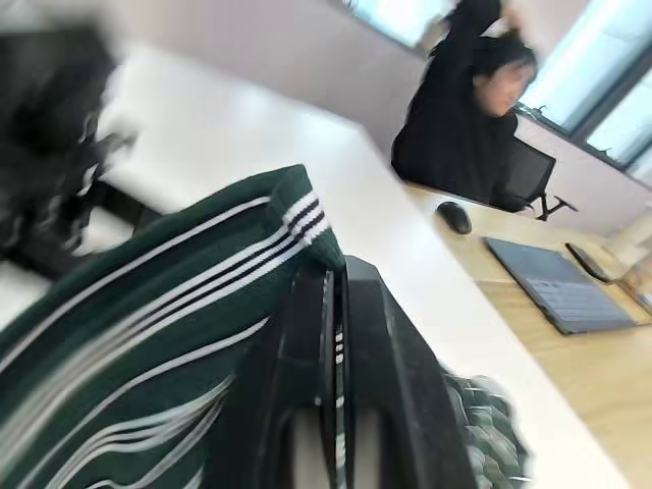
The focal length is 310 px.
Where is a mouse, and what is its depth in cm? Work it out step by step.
Location: (451, 211)
Edge pixels: (443, 202), (469, 233)
Span in the image = sqrt((469 - 443)**2 + (233 - 202)**2) = 40 px
Real span ~ 8.5 cm
Depth = focal length * real span / span in the image = 310 * 8.5 / 40 = 65.9 cm
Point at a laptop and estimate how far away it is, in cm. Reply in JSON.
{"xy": [572, 301], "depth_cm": 61.4}
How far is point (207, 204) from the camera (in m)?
0.10
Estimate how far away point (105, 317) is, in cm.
11.0
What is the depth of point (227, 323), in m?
0.10
